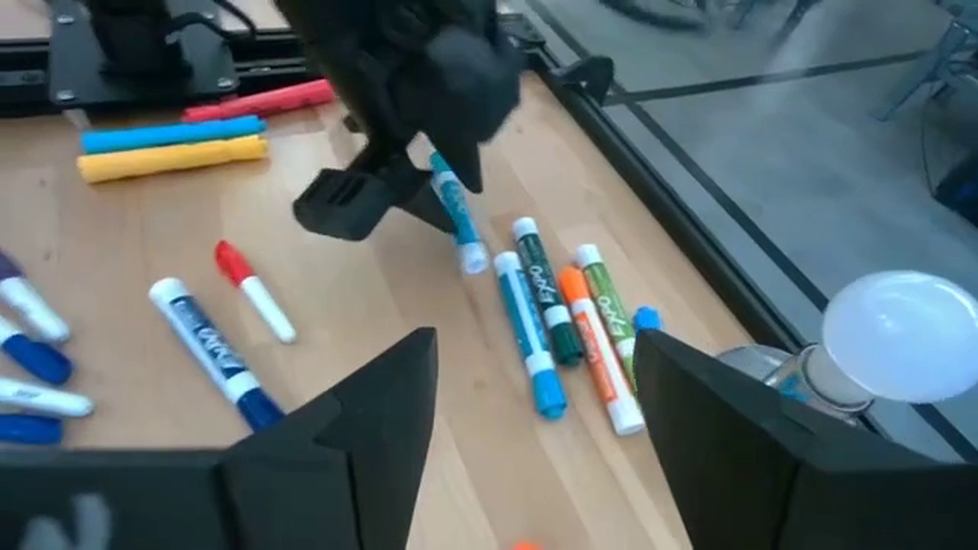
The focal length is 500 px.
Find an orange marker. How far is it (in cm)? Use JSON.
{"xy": [616, 396], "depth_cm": 30.8}
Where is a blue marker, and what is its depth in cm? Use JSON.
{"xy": [521, 310], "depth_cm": 33.2}
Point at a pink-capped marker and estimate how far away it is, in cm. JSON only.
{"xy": [233, 262], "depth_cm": 31.6}
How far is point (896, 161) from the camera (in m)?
2.293
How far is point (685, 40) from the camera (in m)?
2.676
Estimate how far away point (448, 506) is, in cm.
26.4
